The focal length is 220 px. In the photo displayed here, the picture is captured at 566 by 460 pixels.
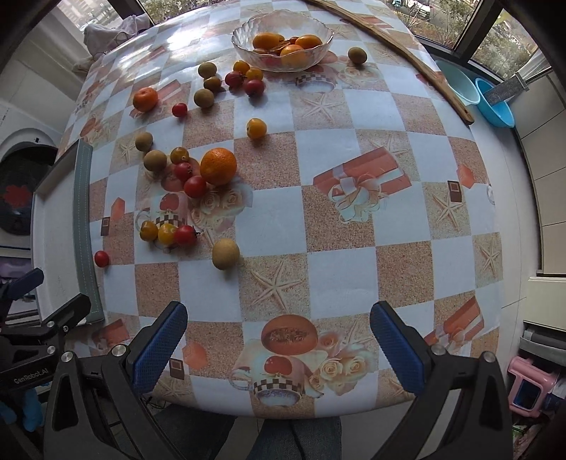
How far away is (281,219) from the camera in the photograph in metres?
0.20

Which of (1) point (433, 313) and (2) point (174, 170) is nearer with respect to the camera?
(1) point (433, 313)

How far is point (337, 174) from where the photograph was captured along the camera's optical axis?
0.20 metres

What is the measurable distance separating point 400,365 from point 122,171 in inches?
13.28

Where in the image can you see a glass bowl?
(244, 46)

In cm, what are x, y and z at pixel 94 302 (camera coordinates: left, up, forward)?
(24.3, -8.0, 20.5)

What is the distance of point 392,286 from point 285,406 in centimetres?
16.3

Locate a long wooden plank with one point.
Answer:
(407, 53)

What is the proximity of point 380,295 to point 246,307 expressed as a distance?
128 mm

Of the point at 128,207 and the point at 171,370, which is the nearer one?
the point at 171,370

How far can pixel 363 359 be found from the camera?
17.7 centimetres

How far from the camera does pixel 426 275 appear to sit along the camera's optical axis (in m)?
0.18

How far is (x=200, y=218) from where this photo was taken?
0.21 m

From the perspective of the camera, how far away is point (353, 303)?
187 mm

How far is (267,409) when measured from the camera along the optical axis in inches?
7.03

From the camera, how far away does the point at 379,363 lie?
0.17m

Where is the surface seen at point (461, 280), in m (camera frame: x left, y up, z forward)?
(-0.201, -0.042, 0.173)

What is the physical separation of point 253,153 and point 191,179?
0.07 metres
